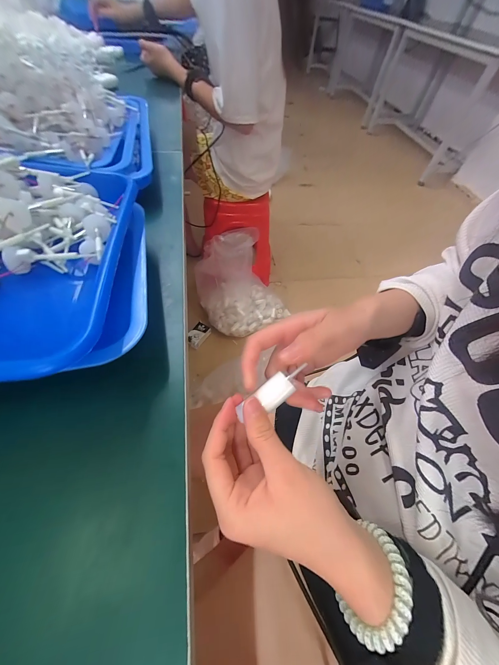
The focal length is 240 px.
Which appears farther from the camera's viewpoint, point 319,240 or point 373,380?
point 319,240

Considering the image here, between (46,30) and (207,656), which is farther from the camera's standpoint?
(46,30)

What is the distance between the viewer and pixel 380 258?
1.900 metres

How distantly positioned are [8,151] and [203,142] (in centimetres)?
72.9

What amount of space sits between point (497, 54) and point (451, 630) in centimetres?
269.4

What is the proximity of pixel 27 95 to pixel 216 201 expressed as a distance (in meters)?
0.703

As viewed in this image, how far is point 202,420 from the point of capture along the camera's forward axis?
446 mm

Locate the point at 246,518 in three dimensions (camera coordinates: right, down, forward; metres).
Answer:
(-0.002, 0.116, 0.150)

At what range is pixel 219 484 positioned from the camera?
0.159 meters

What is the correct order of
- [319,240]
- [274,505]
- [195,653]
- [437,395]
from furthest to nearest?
[319,240]
[195,653]
[437,395]
[274,505]

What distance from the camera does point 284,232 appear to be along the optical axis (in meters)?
1.593

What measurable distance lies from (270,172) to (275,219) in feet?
2.284

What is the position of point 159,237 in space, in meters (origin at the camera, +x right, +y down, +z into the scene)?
(-0.118, -0.125, 0.316)

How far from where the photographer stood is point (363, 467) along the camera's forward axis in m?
0.271

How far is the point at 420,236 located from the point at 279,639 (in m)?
2.392

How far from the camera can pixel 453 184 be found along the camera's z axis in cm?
196.4

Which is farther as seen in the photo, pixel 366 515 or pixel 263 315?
pixel 263 315

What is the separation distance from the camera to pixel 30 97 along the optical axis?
289 mm

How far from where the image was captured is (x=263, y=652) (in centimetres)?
24.4

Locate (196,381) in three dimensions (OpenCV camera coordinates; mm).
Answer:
(-206, 193, 948)

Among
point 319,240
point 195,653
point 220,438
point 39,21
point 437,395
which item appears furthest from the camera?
point 319,240

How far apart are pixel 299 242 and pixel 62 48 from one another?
1355 mm

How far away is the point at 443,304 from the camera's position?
25.2 cm
